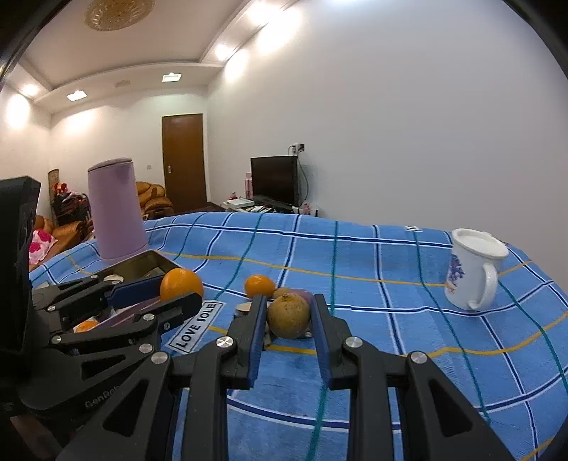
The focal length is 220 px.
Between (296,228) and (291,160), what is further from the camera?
(291,160)

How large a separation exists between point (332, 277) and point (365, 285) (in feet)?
0.177

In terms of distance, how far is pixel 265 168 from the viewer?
2.094 m

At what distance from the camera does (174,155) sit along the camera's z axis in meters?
3.677

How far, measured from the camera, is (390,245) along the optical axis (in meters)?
0.352

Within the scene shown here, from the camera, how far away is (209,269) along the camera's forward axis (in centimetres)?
36.6

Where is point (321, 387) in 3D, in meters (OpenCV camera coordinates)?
(0.031, 0.126, 0.160)

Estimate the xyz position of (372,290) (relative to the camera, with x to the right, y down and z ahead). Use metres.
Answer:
(0.126, 0.067, 0.298)

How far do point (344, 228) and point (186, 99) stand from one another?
476.3cm

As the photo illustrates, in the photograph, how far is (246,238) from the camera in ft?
1.375

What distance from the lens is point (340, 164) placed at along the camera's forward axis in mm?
1526

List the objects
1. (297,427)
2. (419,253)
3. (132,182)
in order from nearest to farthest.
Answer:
(297,427) → (419,253) → (132,182)

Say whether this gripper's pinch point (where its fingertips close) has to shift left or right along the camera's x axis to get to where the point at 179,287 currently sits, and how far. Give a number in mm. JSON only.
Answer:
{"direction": "left", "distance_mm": 81}

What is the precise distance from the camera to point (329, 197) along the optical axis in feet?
5.579

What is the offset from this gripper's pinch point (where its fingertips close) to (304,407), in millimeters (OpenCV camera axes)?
(13, 97, 13)

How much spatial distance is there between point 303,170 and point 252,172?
699 mm

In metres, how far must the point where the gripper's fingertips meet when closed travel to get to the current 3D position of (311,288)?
0.186

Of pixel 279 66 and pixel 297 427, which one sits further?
pixel 279 66

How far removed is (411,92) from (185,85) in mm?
4380

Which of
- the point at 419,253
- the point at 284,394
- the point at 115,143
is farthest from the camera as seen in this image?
the point at 115,143

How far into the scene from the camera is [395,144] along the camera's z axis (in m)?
1.127

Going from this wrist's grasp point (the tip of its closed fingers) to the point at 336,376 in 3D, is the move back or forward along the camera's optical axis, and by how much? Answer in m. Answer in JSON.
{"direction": "back", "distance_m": 0.065}

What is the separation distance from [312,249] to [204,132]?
4.566m

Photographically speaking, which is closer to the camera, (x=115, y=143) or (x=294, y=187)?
(x=294, y=187)

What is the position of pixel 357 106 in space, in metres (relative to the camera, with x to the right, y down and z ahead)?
(0.498, -0.967, 1.244)

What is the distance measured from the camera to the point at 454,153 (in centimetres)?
83.6

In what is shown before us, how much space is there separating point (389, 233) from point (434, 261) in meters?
0.102
